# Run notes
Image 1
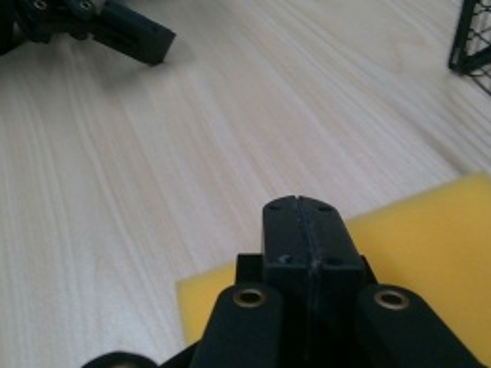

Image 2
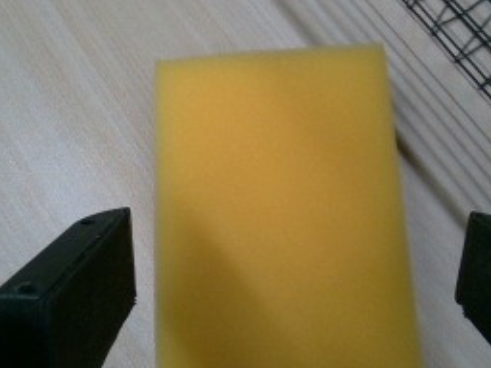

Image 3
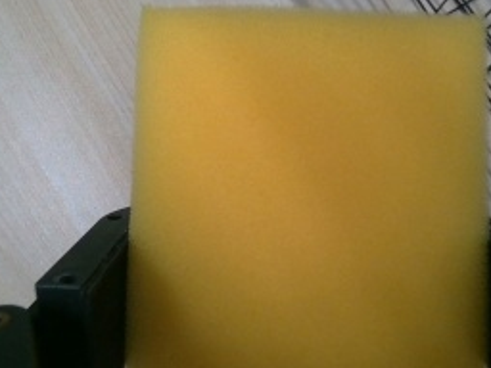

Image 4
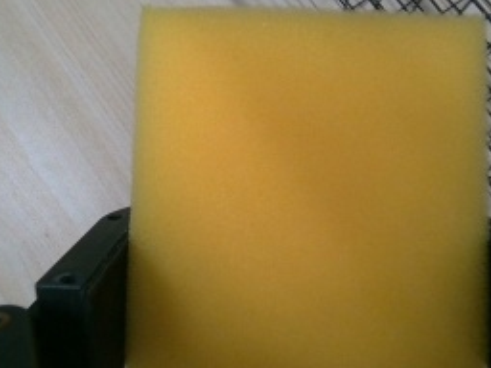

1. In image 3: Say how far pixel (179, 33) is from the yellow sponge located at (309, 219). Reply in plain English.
About 1.6 in, straight-line.
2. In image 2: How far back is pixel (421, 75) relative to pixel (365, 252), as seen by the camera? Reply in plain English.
Pixel (421, 75) is farther by 1.6 in.
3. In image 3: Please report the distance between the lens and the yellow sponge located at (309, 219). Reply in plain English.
Depth: 2.9 in.
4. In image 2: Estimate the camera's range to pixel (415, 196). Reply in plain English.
It's 5.6 in away.
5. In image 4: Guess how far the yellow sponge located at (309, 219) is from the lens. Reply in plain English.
Roughly 2.9 in.
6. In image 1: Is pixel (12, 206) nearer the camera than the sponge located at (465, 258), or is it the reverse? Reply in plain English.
Going with the sponge located at (465, 258).
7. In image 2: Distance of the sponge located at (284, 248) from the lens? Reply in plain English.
Approximately 4.4 in.
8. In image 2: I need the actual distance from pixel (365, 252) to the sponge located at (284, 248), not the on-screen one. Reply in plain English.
Roughly 0.8 in in a straight line.
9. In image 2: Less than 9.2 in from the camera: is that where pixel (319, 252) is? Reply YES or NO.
YES
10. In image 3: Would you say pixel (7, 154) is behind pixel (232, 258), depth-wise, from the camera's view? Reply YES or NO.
YES
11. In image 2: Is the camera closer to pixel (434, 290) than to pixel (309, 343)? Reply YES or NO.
NO
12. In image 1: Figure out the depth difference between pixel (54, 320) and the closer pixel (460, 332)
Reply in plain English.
My estimate is 1.6 in.
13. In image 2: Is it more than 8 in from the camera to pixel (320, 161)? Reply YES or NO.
NO
